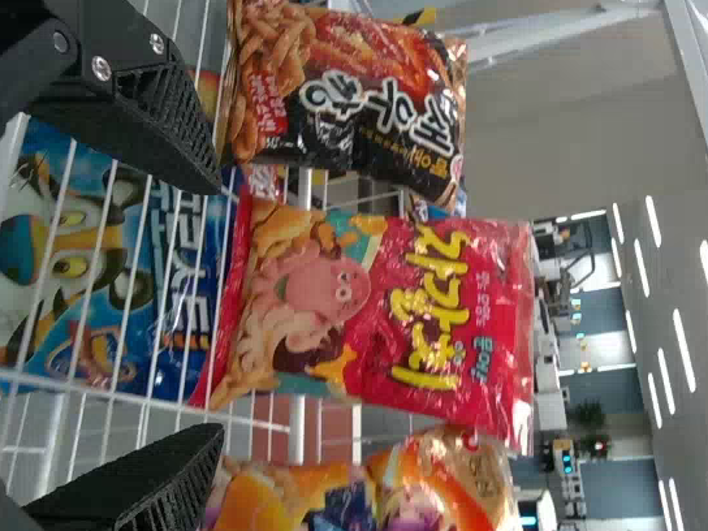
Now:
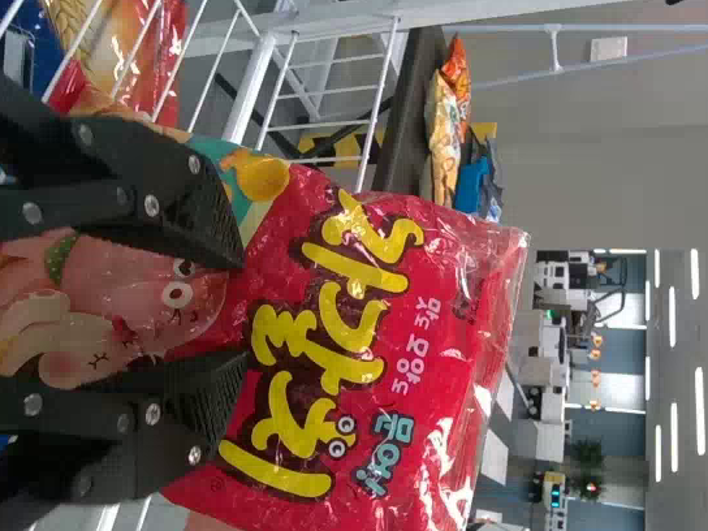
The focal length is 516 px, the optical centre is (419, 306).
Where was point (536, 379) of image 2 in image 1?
hidden
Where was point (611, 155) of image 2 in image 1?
[552, 129]
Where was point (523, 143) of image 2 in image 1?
[474, 133]
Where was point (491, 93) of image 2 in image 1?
hidden
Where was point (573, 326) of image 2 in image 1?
[550, 295]
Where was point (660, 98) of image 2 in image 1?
[585, 72]
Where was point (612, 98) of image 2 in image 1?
[543, 79]
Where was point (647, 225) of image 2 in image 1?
[597, 185]
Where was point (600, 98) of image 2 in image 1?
[533, 81]
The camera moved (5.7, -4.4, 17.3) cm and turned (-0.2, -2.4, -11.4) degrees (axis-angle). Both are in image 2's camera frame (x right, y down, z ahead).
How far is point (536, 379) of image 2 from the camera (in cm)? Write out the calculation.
Match in image 1: hidden, so can't triangulate
Depth by eye: about 716.0 cm
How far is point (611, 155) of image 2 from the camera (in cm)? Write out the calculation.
Match in image 1: (552, 129)
Lens distortion: small
Corrected for the turn = (552, 129) rotated by (0.2, 2.4, 11.4) degrees = (609, 157)
Disparity in x = 609 - 611 = -2 px, too small to triangulate
Depth by eye: about 168.7 cm
